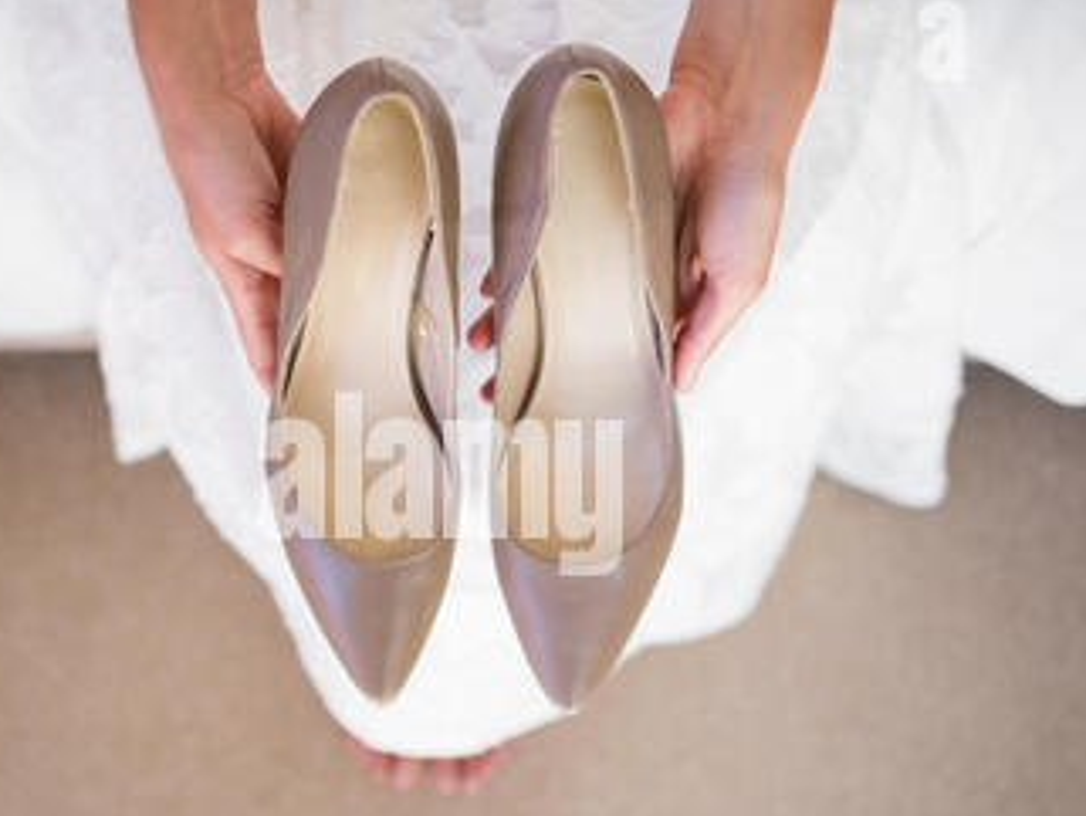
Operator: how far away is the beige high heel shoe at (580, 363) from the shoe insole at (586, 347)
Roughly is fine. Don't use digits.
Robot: Seven millimetres.
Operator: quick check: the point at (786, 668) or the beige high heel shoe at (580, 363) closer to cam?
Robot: The beige high heel shoe at (580, 363).
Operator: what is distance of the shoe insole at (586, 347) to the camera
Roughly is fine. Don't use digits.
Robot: Five hundred fifty-three millimetres.
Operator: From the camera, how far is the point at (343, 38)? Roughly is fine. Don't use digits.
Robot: Five hundred fourteen millimetres.
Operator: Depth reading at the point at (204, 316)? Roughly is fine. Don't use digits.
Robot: Five hundred forty-eight millimetres.
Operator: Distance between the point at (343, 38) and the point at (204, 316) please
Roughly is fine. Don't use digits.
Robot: One hundred thirteen millimetres.
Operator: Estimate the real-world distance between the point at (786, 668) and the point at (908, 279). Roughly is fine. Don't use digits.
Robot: Two hundred twenty-eight millimetres.
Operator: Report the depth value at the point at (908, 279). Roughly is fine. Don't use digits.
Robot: Five hundred seventy-nine millimetres.
